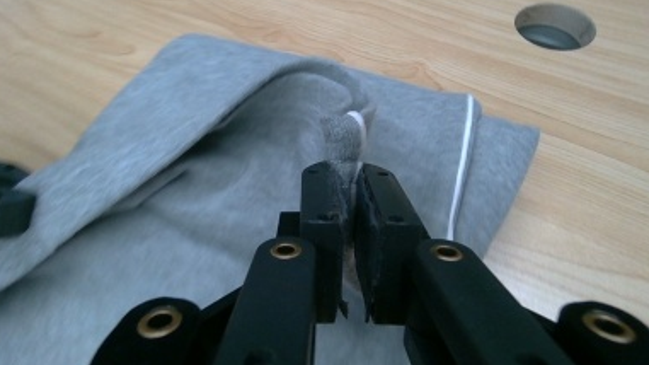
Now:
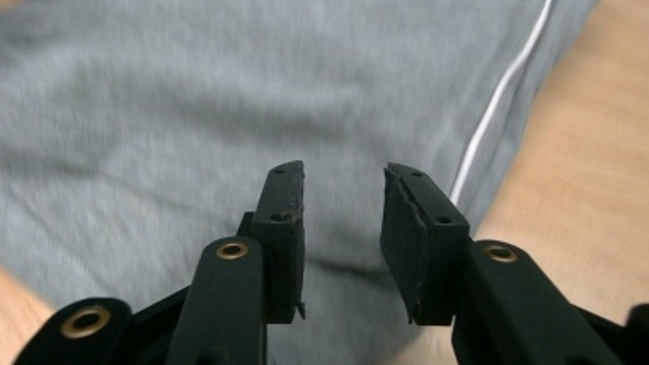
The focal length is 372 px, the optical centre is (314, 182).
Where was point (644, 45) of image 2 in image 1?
[584, 199]
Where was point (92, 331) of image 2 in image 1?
on the gripper
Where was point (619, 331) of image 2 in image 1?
on the gripper
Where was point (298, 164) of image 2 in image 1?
on the gripper
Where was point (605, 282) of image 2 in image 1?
out of view
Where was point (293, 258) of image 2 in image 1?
on the gripper
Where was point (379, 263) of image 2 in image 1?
out of view
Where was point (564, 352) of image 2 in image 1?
on the gripper
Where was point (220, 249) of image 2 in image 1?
on the gripper
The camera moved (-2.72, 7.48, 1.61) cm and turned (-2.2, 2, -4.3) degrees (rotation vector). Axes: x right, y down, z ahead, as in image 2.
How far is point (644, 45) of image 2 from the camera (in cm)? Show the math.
Same point in image 1: (584, 199)
Lens distortion: small
Corrected for the turn = (584, 199) rotated by (2.2, -2, 4.3) degrees = (563, 204)
Shift in y = 204 - 45 = 159 px
Pixels from centre = 204 - 182 = 22 px
Depth = (focal length * move down - pixels from centre * move ahead) / shift = (372 * 7.48 - 22 * 1.61) / 159 = (2782.56 - 35.42) / 159 = 2747.14 / 159 = 17.3 cm
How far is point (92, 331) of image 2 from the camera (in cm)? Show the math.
Same point in image 1: it moves with the camera, so can't triangulate
Depth by eye ~ 5.5 cm
